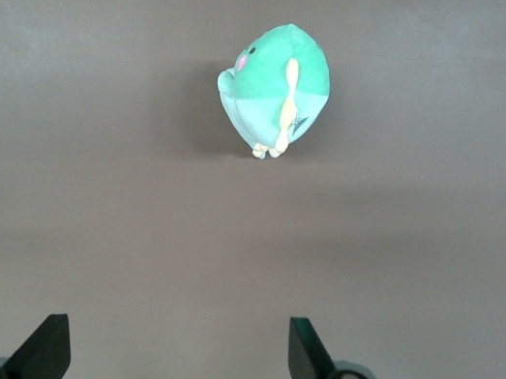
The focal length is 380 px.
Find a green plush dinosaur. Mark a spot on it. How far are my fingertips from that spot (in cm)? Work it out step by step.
Where the fingertips would meet: pixel (182, 326), depth ≈ 16.4 cm
Green plush dinosaur: pixel (278, 87), depth ≈ 37.3 cm
Forward = object depth - fingertip depth = 37.3 - 16.4 = 20.9 cm
Right of the fingertips ≈ 8.1 cm
Down from the fingertips ≈ -16.2 cm
Distance = √(forward² + right² + down²) = √(20.9² + 8.1² + (-16.2)²) = 27.7 cm
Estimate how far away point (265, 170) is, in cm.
57.3
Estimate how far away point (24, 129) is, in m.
0.56
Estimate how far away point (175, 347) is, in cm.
64.0
